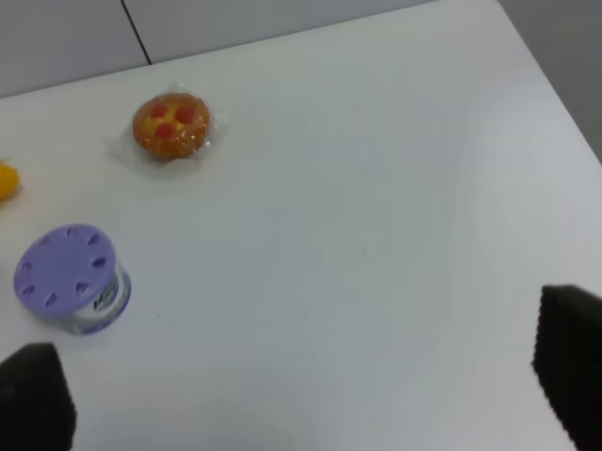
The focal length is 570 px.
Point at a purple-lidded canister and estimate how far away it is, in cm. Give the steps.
Location: (70, 278)
Edges: (45, 234), (96, 331)
Span in the image = √((96 - 45)² + (331 - 234)²) = 110 px
True span ≈ 8.8 cm
Depth = focal length · true span / span in the image = 570 · 8.8 / 110 = 45.6 cm
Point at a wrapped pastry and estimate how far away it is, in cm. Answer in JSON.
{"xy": [168, 126], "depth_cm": 56.0}
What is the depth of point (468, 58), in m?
0.610
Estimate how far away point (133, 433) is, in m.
0.412
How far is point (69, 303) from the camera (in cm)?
42.6
